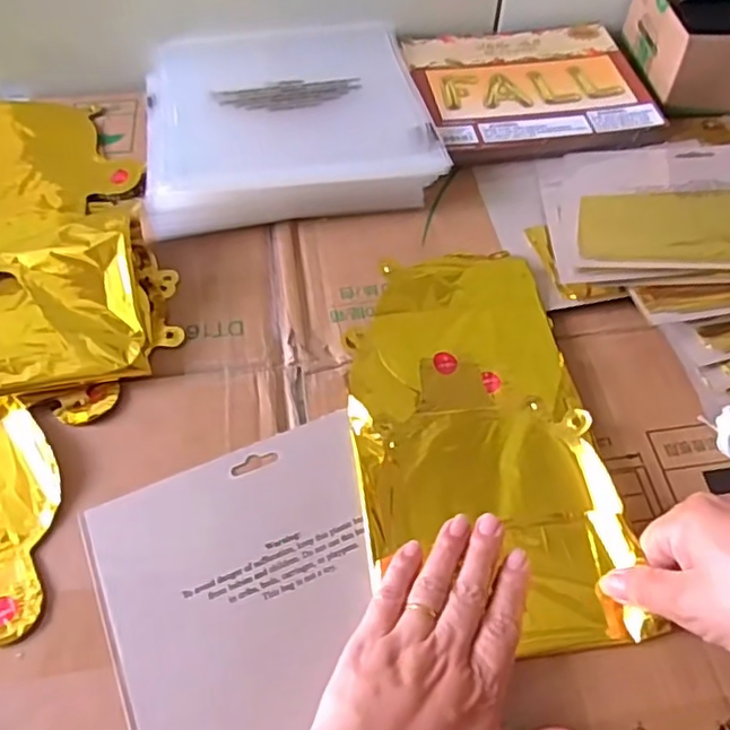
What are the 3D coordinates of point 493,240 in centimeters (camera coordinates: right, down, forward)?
(9.6, -9.4, 51.5)

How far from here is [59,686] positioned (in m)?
0.338

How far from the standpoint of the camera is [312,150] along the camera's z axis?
540mm

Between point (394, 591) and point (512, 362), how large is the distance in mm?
168

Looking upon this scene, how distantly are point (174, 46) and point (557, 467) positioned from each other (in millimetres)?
510

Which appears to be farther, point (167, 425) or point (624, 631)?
point (167, 425)

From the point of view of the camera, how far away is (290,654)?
349mm

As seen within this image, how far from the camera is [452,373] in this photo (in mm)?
426

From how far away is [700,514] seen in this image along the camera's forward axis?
318 mm

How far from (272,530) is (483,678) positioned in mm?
135

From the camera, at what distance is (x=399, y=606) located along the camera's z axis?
13.51 inches

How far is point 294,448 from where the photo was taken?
41.1cm

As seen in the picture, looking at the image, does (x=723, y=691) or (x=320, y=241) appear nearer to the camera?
(x=723, y=691)

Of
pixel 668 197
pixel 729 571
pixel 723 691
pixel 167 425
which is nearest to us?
pixel 729 571

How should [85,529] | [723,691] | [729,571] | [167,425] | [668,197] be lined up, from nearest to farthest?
[729,571]
[723,691]
[85,529]
[167,425]
[668,197]

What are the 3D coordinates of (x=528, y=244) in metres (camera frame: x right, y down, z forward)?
(0.121, -0.089, 0.509)

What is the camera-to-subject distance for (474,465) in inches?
15.92

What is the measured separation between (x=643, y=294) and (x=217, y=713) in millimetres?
353

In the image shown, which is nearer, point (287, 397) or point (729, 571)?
point (729, 571)

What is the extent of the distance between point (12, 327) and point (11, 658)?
0.668 ft

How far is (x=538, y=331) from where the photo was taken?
0.450 metres

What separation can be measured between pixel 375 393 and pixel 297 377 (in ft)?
0.174

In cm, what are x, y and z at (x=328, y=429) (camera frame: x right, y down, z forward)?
(-2.2, 3.9, 41.7)
